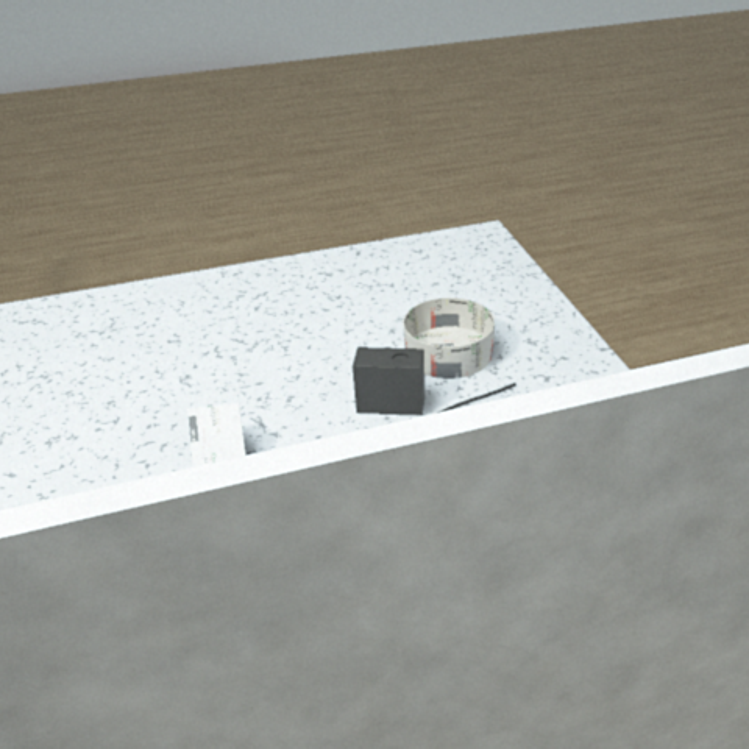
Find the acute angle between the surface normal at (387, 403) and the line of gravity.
90°

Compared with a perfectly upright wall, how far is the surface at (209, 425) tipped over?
49°

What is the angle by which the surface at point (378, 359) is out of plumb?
88°

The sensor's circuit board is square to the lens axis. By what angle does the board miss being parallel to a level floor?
54°

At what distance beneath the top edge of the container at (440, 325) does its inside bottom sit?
4.8 cm

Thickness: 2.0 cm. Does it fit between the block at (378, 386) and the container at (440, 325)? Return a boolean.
true

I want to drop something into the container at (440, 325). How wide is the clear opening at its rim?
12.3 cm

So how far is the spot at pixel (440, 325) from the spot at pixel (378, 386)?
21.1 cm

